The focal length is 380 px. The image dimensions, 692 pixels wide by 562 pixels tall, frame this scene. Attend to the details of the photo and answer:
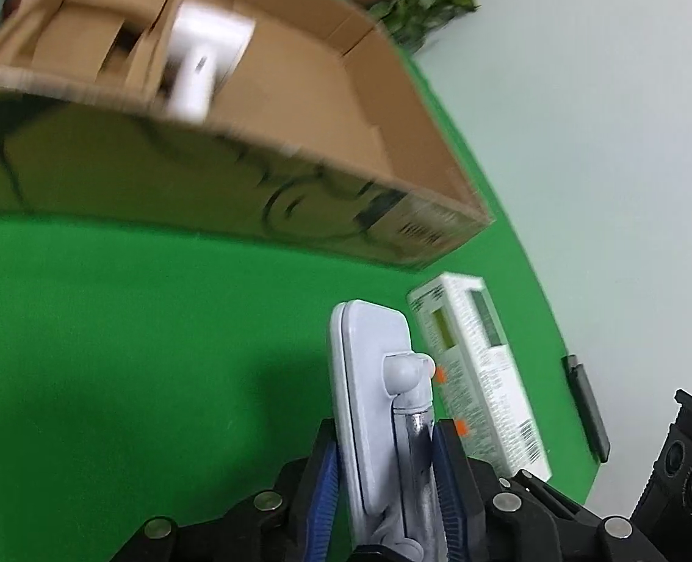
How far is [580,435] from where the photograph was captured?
1.630ft

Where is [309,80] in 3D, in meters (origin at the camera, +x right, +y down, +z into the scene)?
(-0.047, -0.230, 0.385)

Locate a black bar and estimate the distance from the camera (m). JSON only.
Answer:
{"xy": [588, 403], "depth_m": 0.534}

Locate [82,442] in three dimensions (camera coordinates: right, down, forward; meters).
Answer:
(-0.097, 0.053, 0.101)

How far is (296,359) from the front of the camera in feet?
0.61

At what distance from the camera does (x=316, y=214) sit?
0.20 m

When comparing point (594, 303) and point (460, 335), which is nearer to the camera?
point (460, 335)

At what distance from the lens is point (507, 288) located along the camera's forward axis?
52.7 cm

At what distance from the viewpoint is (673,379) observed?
1.597ft

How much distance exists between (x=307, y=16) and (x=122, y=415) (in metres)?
0.52

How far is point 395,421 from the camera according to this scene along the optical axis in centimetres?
11.1

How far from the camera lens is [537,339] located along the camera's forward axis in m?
0.52

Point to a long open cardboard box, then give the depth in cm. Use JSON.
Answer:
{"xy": [146, 171], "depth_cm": 13.4}

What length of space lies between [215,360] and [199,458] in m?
0.04

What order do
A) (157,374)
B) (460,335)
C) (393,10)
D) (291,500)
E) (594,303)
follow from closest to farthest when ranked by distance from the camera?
(291,500) < (157,374) < (460,335) < (594,303) < (393,10)

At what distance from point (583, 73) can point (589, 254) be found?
459 millimetres

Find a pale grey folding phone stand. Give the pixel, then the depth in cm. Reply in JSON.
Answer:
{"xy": [371, 397], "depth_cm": 10.9}

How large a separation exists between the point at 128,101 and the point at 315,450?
12.7 cm

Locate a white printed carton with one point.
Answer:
(481, 373)

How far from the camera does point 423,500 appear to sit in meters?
0.10

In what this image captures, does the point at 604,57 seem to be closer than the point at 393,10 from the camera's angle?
Yes
